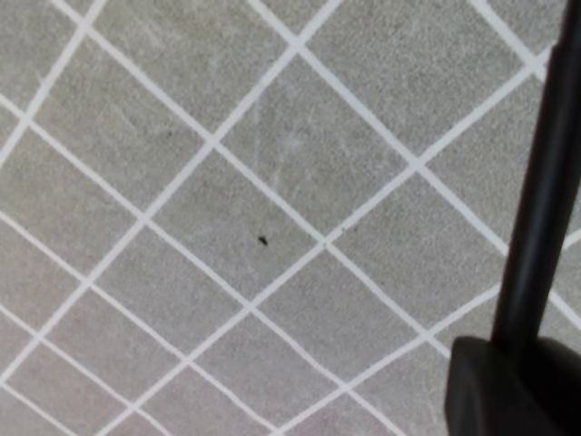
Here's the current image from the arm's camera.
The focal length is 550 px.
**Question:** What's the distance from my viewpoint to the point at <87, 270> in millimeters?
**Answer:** 206

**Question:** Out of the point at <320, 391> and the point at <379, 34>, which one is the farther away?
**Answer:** point at <320, 391>

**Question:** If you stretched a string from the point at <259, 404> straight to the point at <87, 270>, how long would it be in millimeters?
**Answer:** 84

